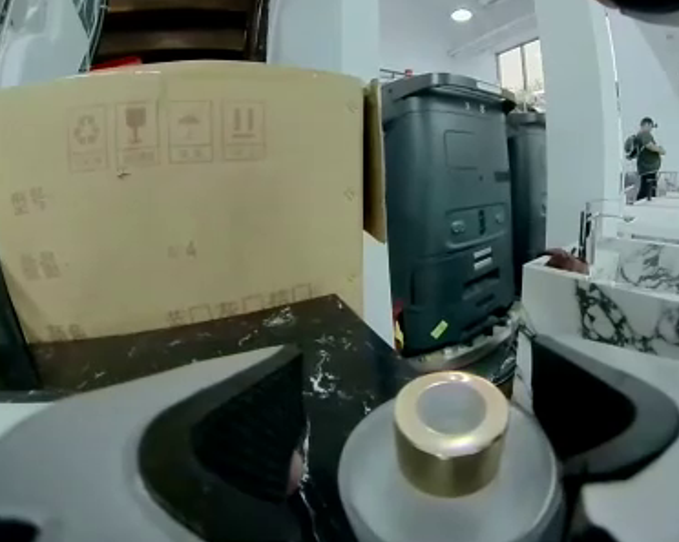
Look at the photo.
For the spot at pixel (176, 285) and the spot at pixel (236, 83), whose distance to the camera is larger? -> The spot at pixel (176, 285) sits farther back.
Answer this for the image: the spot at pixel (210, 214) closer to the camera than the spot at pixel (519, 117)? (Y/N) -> Y
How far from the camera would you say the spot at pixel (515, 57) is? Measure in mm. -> The camera is 4723 millimetres from the spot at pixel (515, 57).
